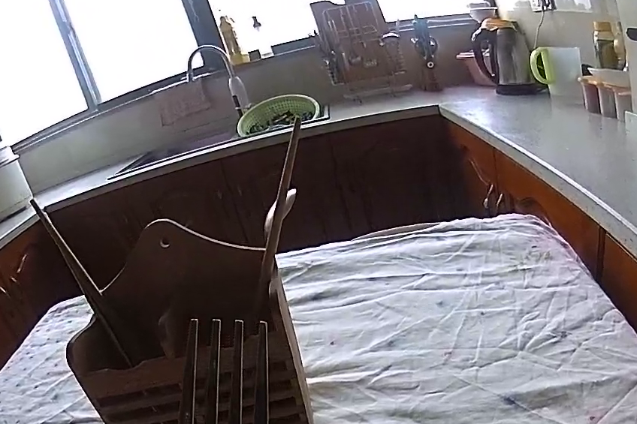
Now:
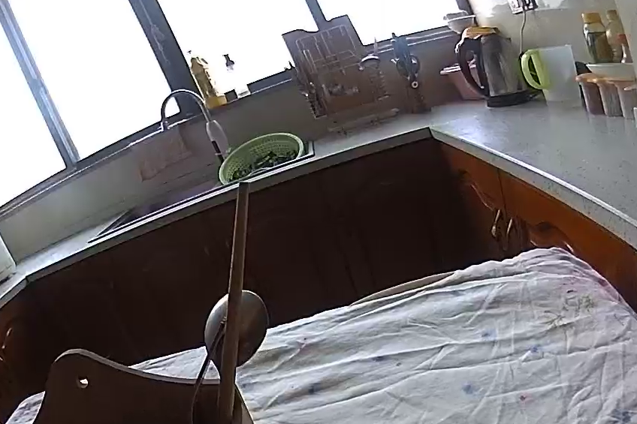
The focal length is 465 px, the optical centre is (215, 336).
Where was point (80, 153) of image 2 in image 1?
[103, 96]
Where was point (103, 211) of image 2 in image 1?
[121, 152]
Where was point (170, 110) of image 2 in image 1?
[196, 63]
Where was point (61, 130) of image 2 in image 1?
[86, 72]
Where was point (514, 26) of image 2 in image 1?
[533, 22]
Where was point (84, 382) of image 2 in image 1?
[165, 245]
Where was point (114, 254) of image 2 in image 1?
[130, 191]
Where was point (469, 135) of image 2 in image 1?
[473, 116]
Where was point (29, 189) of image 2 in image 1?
[51, 126]
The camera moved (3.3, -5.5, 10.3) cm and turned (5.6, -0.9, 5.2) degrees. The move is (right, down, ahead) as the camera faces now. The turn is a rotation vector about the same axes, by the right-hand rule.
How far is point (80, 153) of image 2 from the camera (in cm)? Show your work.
Match in image 1: (103, 96)
Lens distortion: too large to triangulate
Depth by eye ≈ 211.8 cm
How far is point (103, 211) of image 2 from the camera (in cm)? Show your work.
Match in image 1: (121, 152)
Lens distortion: too large to triangulate
Depth by eye ≈ 202.7 cm
